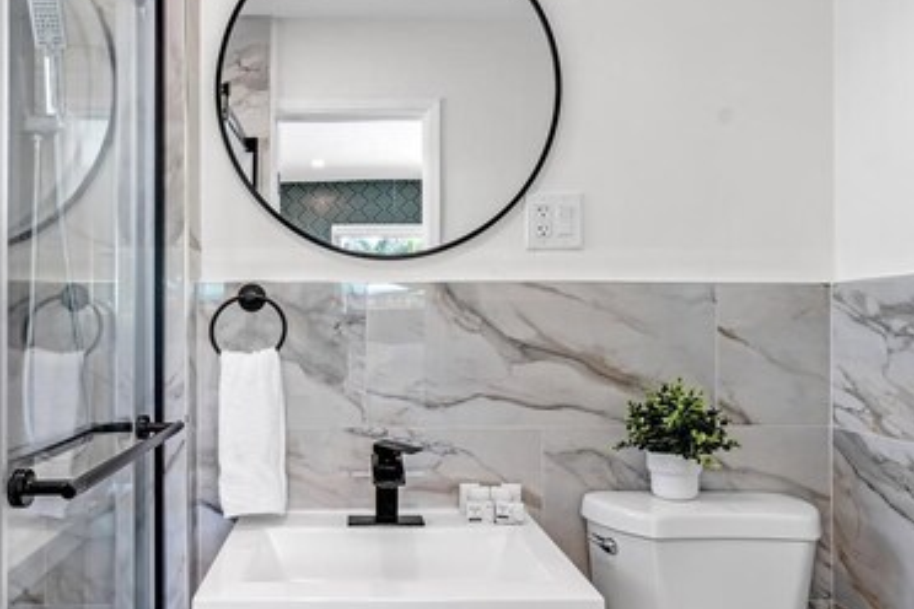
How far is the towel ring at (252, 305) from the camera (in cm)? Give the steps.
Edge pixels: (207, 323), (288, 323)
True size ≈ 16.8 cm
Size in pixels = 288 - 207 = 81 px
Focal length ≈ 810 px
Depth = focal length · true size / size in pixels = 810 · 16.8 / 81 = 168.0 cm
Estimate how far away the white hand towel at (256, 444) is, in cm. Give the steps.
Edge pixels: (250, 351), (253, 516)
True size ≈ 32.7 cm
Size in pixels = √((253 - 250)² + (516 - 351)²) = 165 px
Depth = focal length · true size / size in pixels = 810 · 32.7 / 165 = 160.5 cm
